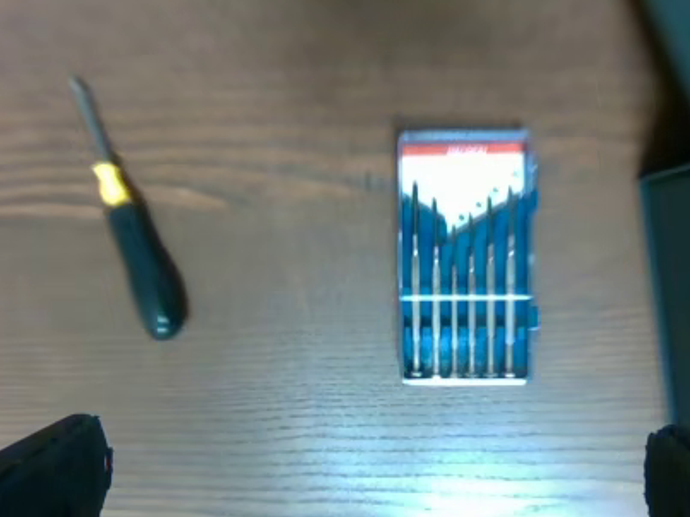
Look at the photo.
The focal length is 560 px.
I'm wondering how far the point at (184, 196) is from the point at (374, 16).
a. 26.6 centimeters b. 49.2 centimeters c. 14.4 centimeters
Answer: c.
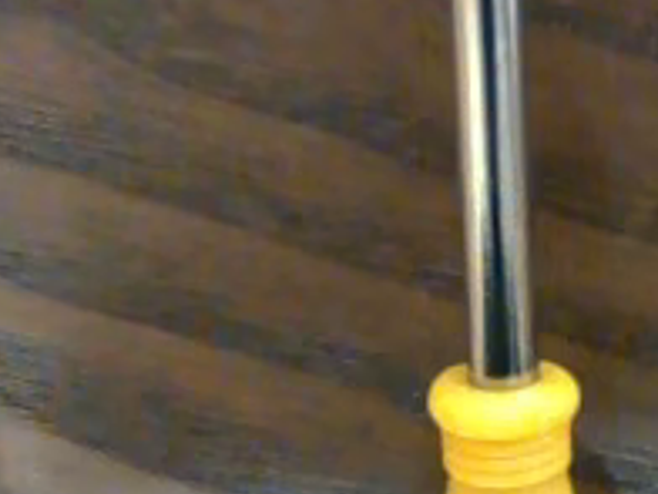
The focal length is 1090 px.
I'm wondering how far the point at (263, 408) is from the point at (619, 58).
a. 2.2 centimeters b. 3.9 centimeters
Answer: b.
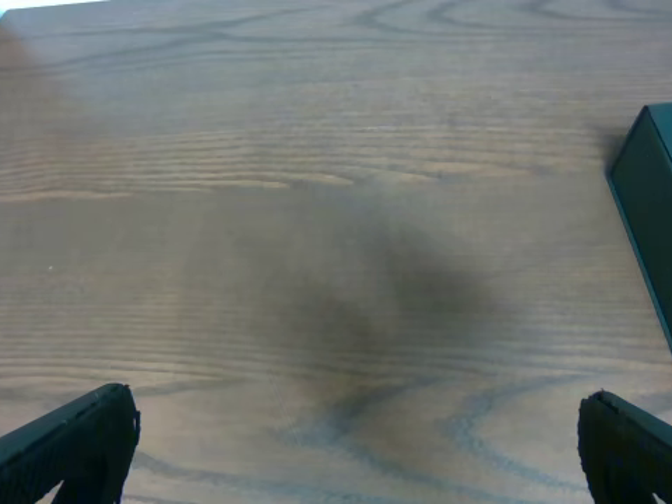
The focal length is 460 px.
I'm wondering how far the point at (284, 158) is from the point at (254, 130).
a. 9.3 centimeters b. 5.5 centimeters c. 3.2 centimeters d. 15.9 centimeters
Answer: b.
